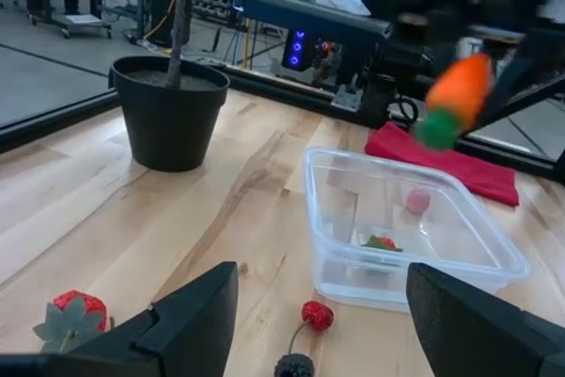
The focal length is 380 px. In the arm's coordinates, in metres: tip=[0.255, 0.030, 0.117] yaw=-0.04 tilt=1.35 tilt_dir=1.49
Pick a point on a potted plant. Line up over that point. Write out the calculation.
Potted plant: pixel (172, 110)
Where the gripper would land: below the image
Error right in the image ≈ -0.116 m
Error up in the image ≈ 0.281 m
Image right, in the arm's axes = (cos(yaw), sin(yaw)) = (cos(-0.04), sin(-0.04)) = (0.999, -0.040)
Image up, in the arm's axes = (-sin(yaw), cos(yaw)) = (0.040, 0.999)
Move = error right × image right + error up × image up = -0.116 × (0.999, -0.040) + 0.281 × (0.040, 0.999) = (-0.105, 0.285) m
Goal = tip + move = (0.255, 0.030) + (-0.105, 0.285) = (0.150, 0.315) m
Distance to move = √((-0.105)² + 0.285²) = 0.304 m
Already lined up (within 0.02 m)? 0.304 ≥ 0.02, so no
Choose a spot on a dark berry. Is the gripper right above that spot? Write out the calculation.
Dark berry: pixel (292, 371)
Where the gripper would land: below the image
Error right in the image ≈ 0.018 m
Error up in the image ≈ 0.057 m
Image right, in the arm's axes = (cos(yaw), sin(yaw)) = (cos(-0.04), sin(-0.04)) = (0.999, -0.040)
Image up, in the arm's axes = (-sin(yaw), cos(yaw)) = (0.040, 0.999)
Move = error right × image right + error up × image up = 0.018 × (0.999, -0.040) + 0.057 × (0.040, 0.999) = (0.020, 0.056) m
Goal = tip + move = (0.255, 0.030) + (0.020, 0.056) = (0.275, 0.086) m
Distance to move = √(0.020² + 0.056²) = 0.059 m
Lined up (within 0.02 m)? 0.059 ≥ 0.02, so no
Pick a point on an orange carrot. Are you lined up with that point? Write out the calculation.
Orange carrot: pixel (457, 93)
Where the gripper would land: below the image
Error right in the image ≈ 0.103 m
Error up in the image ≈ 0.183 m
Image right, in the arm's axes = (cos(yaw), sin(yaw)) = (cos(-0.04), sin(-0.04)) = (0.999, -0.040)
Image up, in the arm's axes = (-sin(yaw), cos(yaw)) = (0.040, 0.999)
Move = error right × image right + error up × image up = 0.103 × (0.999, -0.040) + 0.183 × (0.040, 0.999) = (0.110, 0.179) m
Goal = tip + move = (0.255, 0.030) + (0.110, 0.179) = (0.365, 0.209) m
Distance to move = √(0.110² + 0.179²) = 0.210 m
Lined up (within 0.02 m)? 0.210 ≥ 0.02, so no
